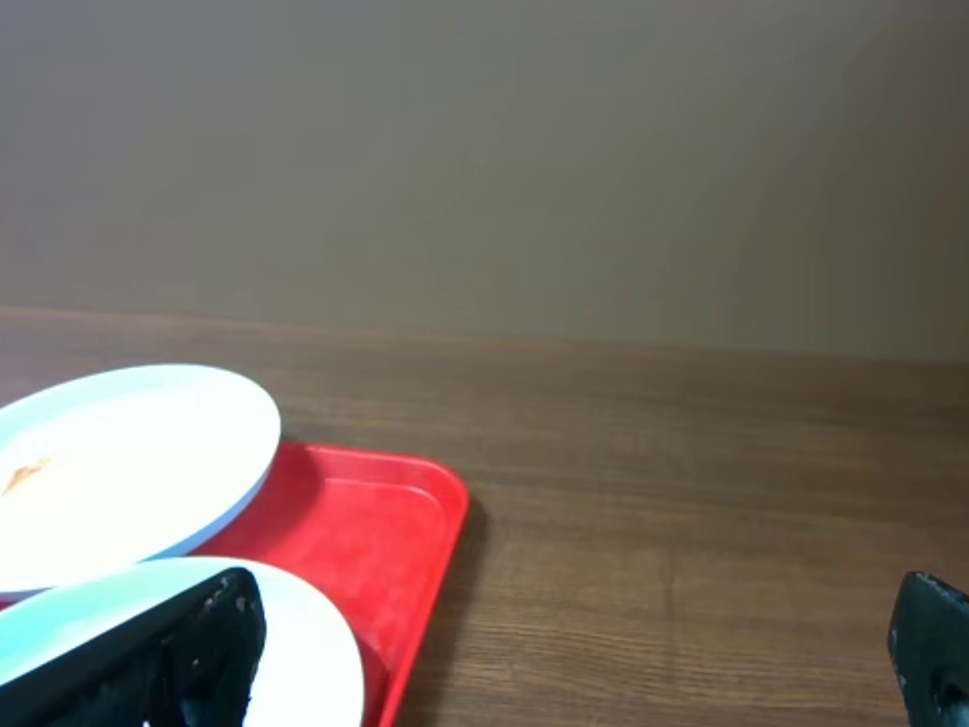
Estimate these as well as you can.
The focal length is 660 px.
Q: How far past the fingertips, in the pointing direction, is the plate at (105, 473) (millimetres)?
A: around 250 mm
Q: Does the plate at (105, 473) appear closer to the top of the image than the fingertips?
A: yes
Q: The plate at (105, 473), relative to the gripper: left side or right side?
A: left
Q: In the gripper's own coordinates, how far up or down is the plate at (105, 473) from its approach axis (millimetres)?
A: 150 mm down
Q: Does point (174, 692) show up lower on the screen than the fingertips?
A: yes
